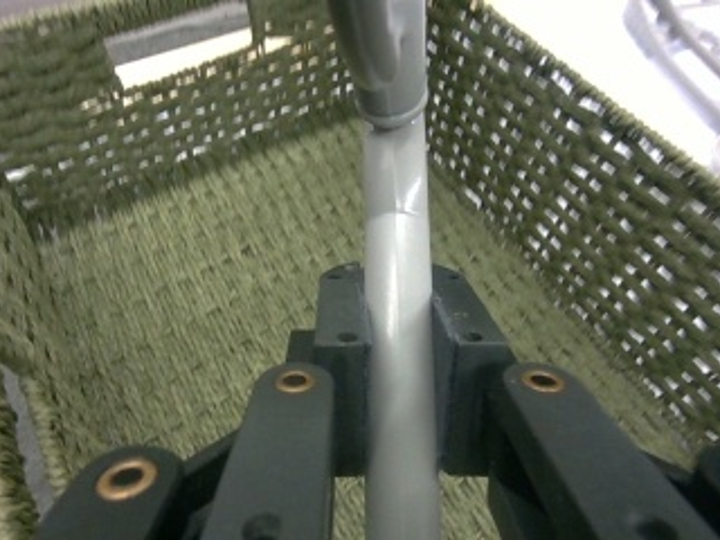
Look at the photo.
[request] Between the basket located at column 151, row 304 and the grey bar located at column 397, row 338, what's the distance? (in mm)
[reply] Looks like 218 mm.
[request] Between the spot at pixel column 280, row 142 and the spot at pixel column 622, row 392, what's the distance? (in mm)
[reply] Looks like 260 mm.
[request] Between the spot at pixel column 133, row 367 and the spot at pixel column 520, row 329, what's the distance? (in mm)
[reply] Looks like 210 mm.
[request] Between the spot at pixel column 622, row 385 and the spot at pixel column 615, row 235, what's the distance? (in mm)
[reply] Looks like 86 mm.
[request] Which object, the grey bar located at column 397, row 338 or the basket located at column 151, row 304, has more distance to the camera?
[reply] The basket, it's more distant.
